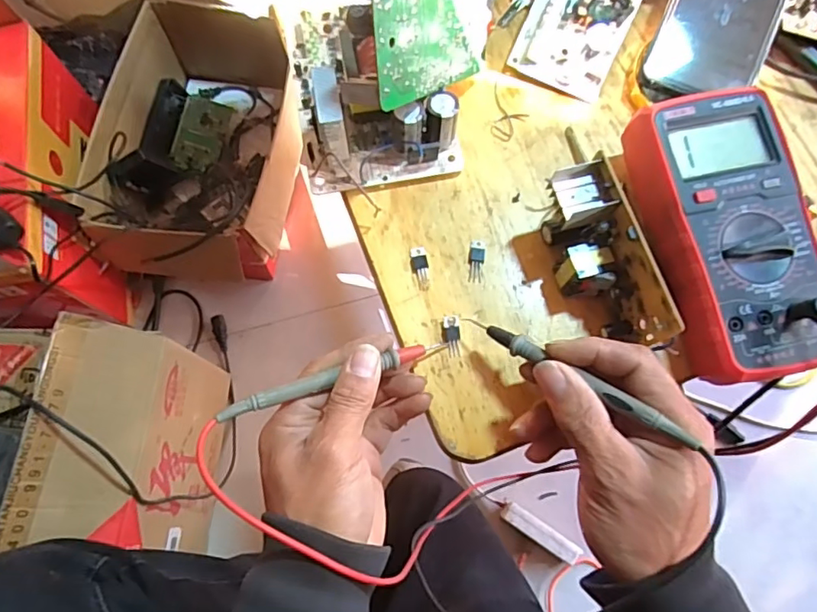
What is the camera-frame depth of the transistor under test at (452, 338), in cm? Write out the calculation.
Opposite edges: (450, 315), (452, 355)
True span across the view ≈ 2.6 cm
Apparent span = sqrt((452 - 450)^2 + (355 - 315)^2) = 40 px
Focal length ≈ 560 px
Depth = focal length * true span / apparent span = 560 * 2.6 / 40 = 36.4 cm
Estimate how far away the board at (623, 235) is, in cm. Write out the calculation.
Opposite edges: (563, 168), (641, 343)
True span across the view ≈ 11.9 cm
Apparent span = sqrt((641 - 563)^2 + (343 - 168)^2) = 192 px
Depth = focal length * true span / apparent span = 560 * 11.9 / 192 = 34.7 cm
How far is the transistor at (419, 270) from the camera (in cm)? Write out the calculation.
Opposite edges: (416, 246), (424, 289)
True span across the view ≈ 3.0 cm
Apparent span = sqrt((424 - 416)^2 + (289 - 246)^2) = 44 px
Depth = focal length * true span / apparent span = 560 * 3.0 / 44 = 38.2 cm
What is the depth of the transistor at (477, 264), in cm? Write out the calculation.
Opposite edges: (479, 241), (473, 281)
True span across the view ≈ 2.7 cm
Apparent span = sqrt((479 - 473)^2 + (281 - 241)^2) = 40 px
Depth = focal length * true span / apparent span = 560 * 2.7 / 40 = 37.8 cm
